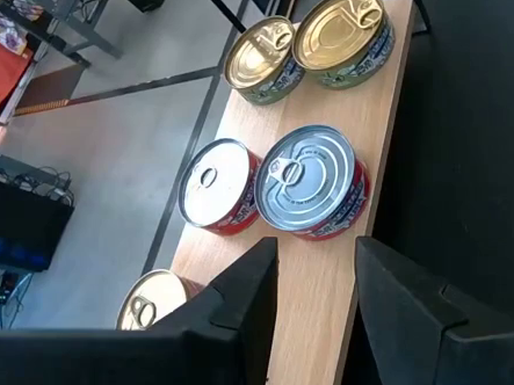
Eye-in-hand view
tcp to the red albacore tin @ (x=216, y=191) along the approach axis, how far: 20.9 cm.
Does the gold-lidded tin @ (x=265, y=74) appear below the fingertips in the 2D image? No.
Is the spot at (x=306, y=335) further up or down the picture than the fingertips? Down.
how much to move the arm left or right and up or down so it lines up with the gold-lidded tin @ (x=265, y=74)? Left 3.2 cm and up 3.7 cm.
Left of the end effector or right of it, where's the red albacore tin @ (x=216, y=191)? Left.
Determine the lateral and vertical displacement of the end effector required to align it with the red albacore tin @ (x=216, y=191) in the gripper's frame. Left 7.1 cm and down 5.7 cm.
